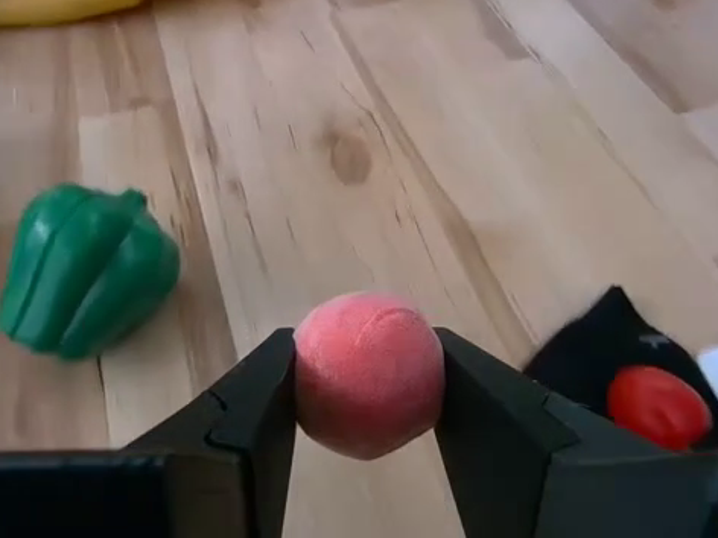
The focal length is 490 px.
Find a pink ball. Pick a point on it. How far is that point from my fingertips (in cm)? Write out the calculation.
Where the fingertips would meet: pixel (371, 355), depth ~ 11.0 cm
Pink ball: pixel (367, 363), depth ~ 8.6 cm
Ahead = object depth - fingertip depth = 8.6 - 11.0 = -2.4 cm
Right of the fingertips ~ -0.3 cm
Down from the fingertips ~ -0.3 cm
Total distance = sqrt(ahead**2 + right**2 + down**2) = sqrt((-2.4)**2 + (-0.3)**2 + (-0.3)**2) = 2.4 cm
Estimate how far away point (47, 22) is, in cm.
24.9
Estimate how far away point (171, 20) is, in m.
0.26
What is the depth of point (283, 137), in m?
0.22
